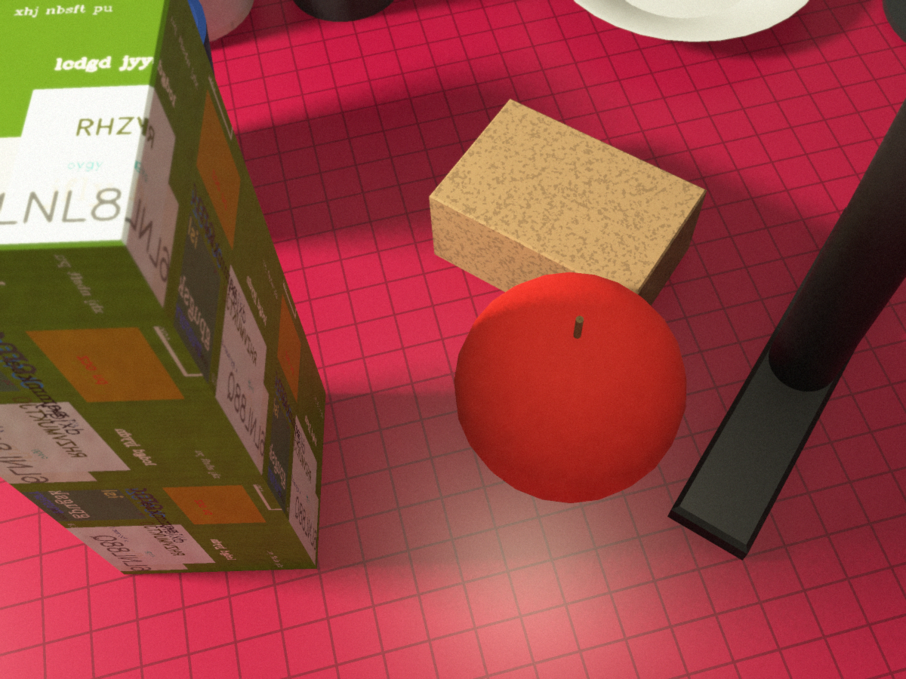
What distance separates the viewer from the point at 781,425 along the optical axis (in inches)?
13.93

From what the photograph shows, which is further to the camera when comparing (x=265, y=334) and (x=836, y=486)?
(x=836, y=486)

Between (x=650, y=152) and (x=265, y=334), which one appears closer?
(x=265, y=334)

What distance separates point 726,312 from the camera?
0.392 m

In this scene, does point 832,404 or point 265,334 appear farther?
point 832,404

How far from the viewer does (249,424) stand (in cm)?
25.0

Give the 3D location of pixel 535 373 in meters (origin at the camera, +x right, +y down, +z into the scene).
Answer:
(0.026, 0.011, 0.301)

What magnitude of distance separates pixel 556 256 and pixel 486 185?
4.3 cm

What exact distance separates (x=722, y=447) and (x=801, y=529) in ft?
0.133

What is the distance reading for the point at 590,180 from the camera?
375 millimetres

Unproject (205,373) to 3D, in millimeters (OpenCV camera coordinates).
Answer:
(-55, 7, 211)

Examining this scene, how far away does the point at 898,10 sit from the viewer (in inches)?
18.38

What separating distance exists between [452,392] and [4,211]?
229mm

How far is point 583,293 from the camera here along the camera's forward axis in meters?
0.314

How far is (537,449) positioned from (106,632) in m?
0.169

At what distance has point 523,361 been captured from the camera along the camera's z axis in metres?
0.304

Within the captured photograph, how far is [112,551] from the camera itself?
1.054 ft

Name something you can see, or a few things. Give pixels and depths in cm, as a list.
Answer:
- box [560, 208]: 36.9 cm
